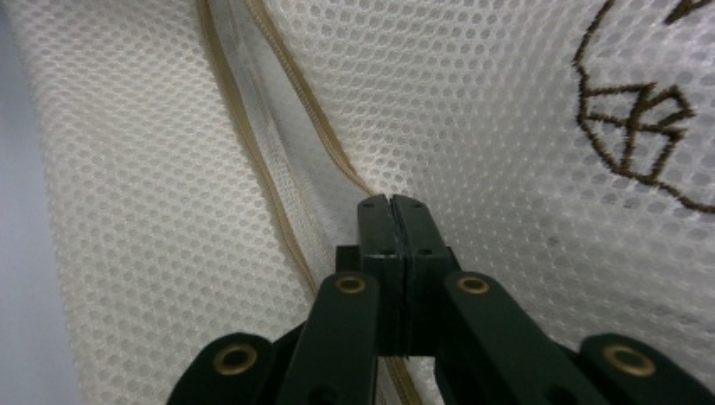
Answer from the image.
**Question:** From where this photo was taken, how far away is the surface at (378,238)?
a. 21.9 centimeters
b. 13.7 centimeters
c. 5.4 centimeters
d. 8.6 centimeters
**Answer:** d

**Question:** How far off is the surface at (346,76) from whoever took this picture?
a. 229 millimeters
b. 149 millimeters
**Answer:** b

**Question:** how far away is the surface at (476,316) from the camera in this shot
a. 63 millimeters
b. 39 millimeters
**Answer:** a

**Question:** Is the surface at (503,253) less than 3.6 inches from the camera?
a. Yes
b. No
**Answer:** b

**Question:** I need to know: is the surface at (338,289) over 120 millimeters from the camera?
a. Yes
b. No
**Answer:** b

